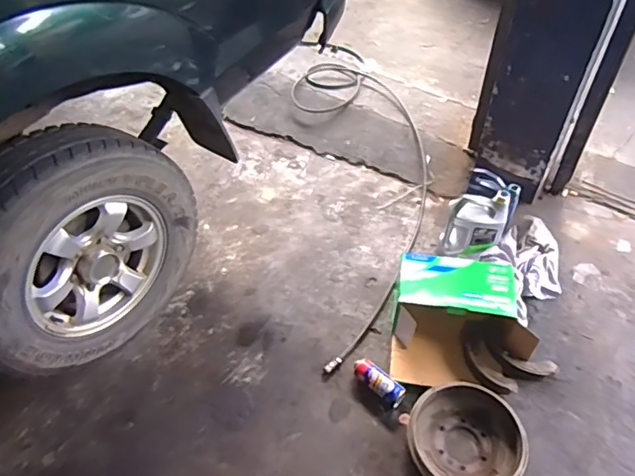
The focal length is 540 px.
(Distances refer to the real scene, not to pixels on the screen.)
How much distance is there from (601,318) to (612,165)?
84.1 centimetres

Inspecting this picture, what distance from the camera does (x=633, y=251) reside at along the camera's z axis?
2.112 meters

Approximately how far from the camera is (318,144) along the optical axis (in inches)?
99.39

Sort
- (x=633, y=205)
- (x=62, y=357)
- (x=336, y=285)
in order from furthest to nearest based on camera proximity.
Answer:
(x=633, y=205)
(x=336, y=285)
(x=62, y=357)

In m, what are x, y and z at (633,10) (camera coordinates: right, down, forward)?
(0.979, -0.704, 1.655)

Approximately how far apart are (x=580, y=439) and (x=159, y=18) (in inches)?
71.30

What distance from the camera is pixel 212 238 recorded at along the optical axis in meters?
2.151

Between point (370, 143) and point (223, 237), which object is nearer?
point (223, 237)

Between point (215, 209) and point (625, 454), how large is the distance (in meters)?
1.727

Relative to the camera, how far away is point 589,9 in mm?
1638

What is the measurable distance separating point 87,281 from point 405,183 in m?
1.410

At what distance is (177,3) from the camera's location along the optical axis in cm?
162.1

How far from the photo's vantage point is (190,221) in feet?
5.359

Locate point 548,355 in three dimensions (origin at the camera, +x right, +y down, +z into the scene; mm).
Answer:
(786, 399, 1823)

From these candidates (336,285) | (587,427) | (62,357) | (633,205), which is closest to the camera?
(62,357)

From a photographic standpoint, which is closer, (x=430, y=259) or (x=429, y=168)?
(x=430, y=259)

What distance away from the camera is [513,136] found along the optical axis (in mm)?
2102

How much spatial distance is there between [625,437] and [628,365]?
0.248 m

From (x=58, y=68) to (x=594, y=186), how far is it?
213.7cm

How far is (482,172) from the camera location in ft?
6.892

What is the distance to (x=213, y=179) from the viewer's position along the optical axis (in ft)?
7.993

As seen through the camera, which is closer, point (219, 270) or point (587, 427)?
point (587, 427)

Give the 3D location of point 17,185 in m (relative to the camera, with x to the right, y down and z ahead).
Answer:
(-0.653, -0.115, 1.169)
